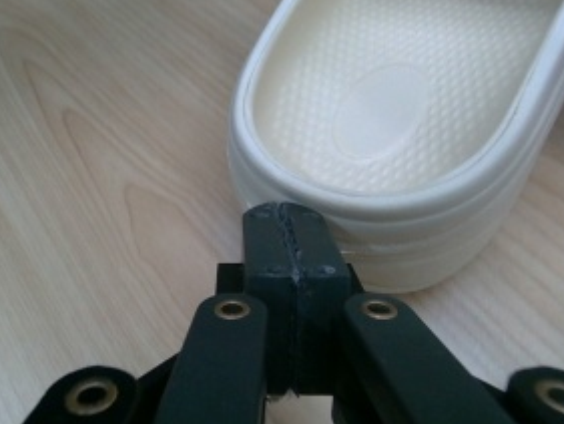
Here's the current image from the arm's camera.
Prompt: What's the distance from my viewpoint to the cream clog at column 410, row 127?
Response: 14.4 centimeters

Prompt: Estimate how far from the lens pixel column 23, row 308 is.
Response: 15.1 centimeters

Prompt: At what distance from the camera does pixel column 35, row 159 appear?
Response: 18.5 centimeters

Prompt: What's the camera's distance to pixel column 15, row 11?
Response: 24.1 centimeters

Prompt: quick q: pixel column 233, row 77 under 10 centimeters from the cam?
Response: no

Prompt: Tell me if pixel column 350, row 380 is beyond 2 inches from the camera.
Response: yes

